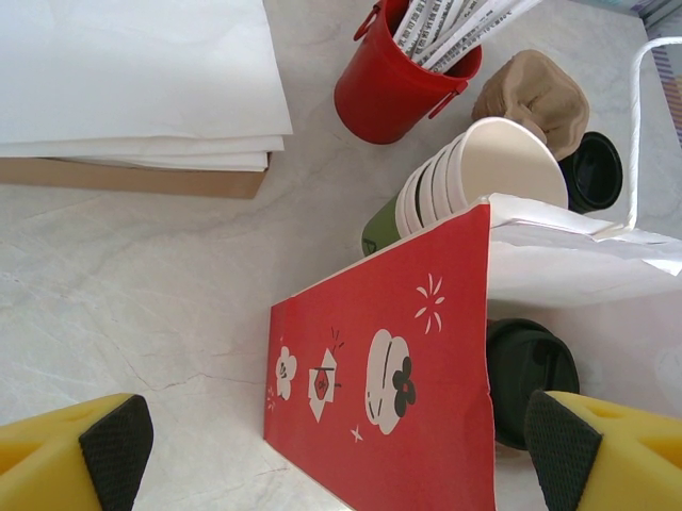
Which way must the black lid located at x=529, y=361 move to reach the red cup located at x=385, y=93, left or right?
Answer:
left
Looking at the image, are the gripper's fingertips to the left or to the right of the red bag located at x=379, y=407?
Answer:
left
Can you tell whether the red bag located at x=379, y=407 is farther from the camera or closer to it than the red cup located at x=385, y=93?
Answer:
closer
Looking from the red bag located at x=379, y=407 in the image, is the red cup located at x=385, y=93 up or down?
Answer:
up
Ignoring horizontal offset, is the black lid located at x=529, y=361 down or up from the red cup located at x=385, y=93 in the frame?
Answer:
down
